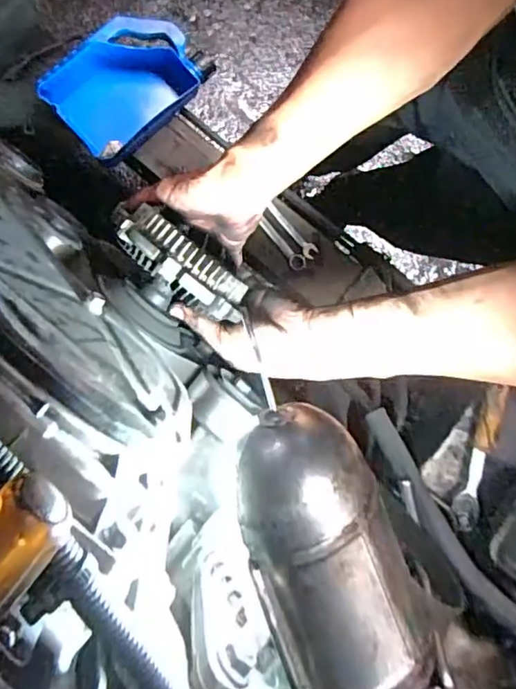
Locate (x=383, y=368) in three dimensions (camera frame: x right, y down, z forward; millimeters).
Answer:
(99, 9, 481)

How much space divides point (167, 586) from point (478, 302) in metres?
0.276

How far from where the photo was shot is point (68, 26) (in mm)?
1144

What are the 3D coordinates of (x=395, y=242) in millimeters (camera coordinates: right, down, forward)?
(210, -167, 856)

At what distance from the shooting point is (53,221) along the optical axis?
1.850 feet

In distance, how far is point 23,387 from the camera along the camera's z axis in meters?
0.270

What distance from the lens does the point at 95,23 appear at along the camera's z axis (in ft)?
3.811

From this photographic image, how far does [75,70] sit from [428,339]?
0.574 m

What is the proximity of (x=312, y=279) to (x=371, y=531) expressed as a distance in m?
0.636

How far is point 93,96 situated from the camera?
27.82 inches

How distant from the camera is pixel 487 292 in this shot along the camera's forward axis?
0.417 meters

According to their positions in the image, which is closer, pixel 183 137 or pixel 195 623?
pixel 195 623

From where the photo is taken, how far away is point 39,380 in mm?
274

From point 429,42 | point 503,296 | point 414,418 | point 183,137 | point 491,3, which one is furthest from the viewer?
point 414,418

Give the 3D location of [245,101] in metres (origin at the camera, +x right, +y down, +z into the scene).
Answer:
(-0.027, -0.589, 1.228)

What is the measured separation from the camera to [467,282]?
1.413 feet

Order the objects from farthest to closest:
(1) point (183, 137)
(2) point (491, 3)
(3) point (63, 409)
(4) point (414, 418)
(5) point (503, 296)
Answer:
(4) point (414, 418)
(1) point (183, 137)
(5) point (503, 296)
(2) point (491, 3)
(3) point (63, 409)

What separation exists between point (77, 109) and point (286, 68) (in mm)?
707

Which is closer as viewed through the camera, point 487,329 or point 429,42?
point 429,42

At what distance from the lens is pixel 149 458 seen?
0.305 metres

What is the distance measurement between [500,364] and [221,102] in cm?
103.4

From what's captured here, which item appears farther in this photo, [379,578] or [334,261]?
[334,261]

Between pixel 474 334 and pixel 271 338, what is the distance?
166 mm
